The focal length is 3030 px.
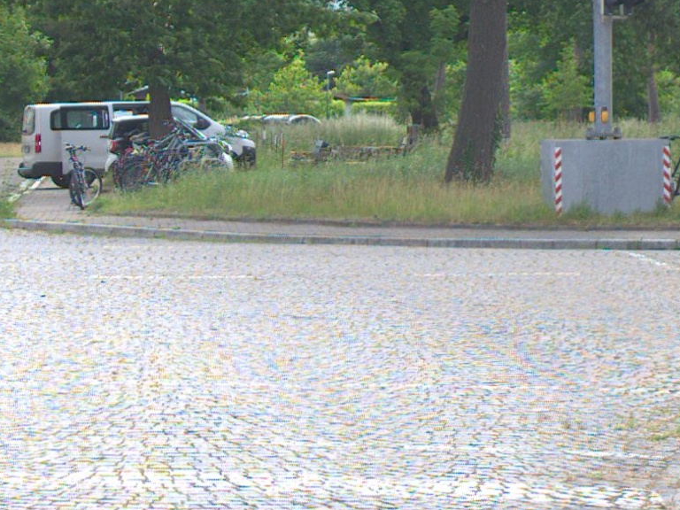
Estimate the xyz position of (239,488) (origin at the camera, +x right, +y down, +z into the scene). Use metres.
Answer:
(-0.41, 0.95, 12.45)

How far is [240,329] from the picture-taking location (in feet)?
69.8

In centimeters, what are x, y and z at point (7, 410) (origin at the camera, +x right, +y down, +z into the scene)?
(-170, 79, 1552)

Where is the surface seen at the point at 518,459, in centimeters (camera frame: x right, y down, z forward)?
(80, 92, 1378)

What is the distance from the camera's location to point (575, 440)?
47.9 feet

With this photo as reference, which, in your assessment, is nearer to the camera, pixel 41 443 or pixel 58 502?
pixel 58 502

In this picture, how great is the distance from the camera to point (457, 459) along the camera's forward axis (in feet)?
45.0

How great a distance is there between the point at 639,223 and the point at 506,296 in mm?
11908

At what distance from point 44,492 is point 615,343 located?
8.58m

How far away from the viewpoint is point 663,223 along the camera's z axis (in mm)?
36803

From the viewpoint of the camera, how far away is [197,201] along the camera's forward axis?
143ft

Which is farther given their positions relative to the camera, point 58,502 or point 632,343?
point 632,343

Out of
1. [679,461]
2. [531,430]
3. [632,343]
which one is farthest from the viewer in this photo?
[632,343]

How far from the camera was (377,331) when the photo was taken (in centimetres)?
2109

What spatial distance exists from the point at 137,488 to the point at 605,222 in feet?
82.1

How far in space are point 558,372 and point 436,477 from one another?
5.12m

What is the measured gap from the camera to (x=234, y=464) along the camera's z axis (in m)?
13.3

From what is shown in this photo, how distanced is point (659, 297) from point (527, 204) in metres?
13.3

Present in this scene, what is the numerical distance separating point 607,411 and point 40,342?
5127 mm

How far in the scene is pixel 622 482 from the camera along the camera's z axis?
13.1 meters

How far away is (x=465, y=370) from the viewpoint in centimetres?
1810

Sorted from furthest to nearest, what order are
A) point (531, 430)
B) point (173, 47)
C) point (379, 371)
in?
point (173, 47) > point (379, 371) > point (531, 430)

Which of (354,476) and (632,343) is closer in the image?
(354,476)
